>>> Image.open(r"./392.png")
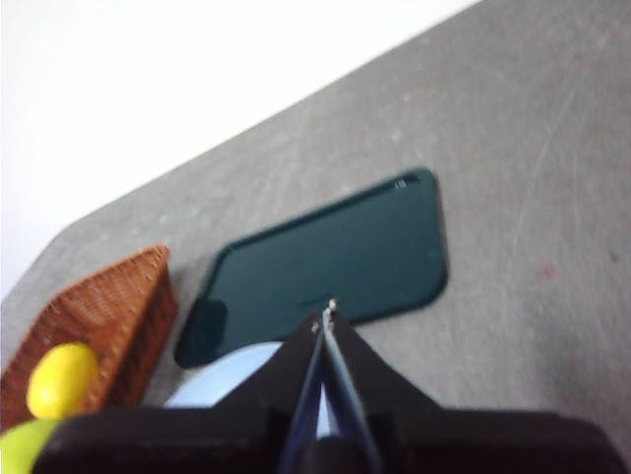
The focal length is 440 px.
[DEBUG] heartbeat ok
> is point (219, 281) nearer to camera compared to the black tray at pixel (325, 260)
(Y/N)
N
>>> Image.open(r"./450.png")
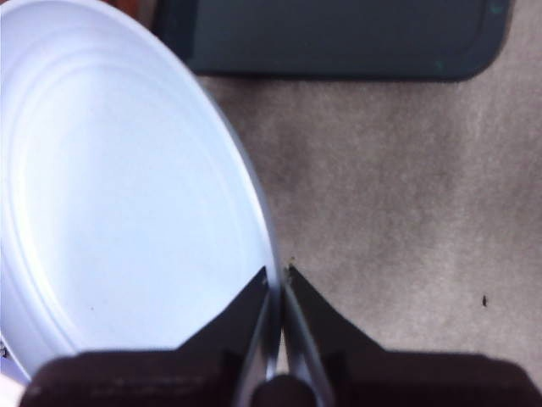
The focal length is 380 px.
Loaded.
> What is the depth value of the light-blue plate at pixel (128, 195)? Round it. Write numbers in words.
Seventeen centimetres
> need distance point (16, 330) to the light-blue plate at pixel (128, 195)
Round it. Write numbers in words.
Ten centimetres
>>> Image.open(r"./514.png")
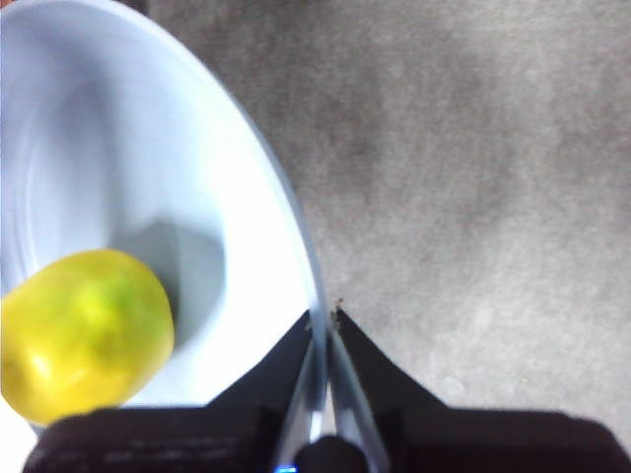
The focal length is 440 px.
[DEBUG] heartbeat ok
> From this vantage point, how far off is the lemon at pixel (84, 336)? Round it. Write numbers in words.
Fourteen centimetres
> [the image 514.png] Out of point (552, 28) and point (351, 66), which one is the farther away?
Point (351, 66)
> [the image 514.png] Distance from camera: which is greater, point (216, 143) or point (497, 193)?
Point (497, 193)
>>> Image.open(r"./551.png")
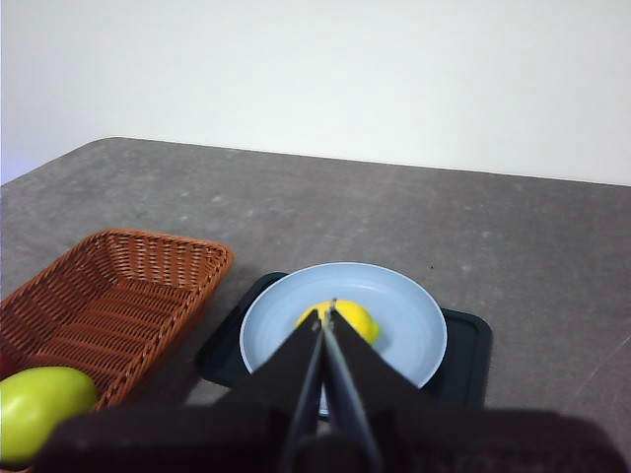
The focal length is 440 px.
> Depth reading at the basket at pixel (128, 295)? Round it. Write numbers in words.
Fifty-two centimetres
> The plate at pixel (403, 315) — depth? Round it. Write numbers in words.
Forty-six centimetres
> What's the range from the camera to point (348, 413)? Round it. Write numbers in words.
Nine centimetres
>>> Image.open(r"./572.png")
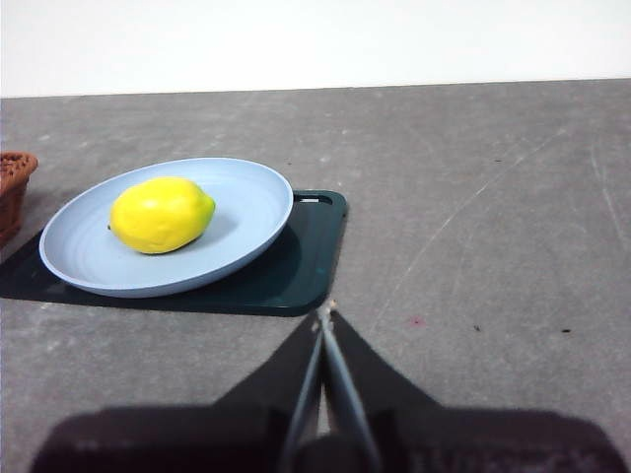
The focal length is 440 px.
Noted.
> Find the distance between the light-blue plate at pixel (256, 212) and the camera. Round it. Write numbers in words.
Thirty-nine centimetres
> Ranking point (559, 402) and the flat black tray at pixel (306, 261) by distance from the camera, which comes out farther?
The flat black tray at pixel (306, 261)
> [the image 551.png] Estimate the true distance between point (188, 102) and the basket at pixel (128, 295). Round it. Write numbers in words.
Fifty centimetres
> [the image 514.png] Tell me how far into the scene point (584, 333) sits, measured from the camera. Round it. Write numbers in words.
Seventeen centimetres
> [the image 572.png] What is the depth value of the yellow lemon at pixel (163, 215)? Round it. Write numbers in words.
Thirty-three centimetres
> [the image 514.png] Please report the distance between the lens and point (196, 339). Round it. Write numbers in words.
Seventeen centimetres
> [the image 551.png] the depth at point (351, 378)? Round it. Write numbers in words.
Nine centimetres
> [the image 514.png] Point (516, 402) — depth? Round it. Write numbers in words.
Nineteen centimetres
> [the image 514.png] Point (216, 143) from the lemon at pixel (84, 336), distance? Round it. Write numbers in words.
Eight centimetres
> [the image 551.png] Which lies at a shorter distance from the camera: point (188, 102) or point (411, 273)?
Point (411, 273)
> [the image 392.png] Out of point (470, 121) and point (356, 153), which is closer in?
Point (470, 121)
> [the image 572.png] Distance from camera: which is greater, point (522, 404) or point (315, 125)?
Point (315, 125)
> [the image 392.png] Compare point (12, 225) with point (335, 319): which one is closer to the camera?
Point (335, 319)
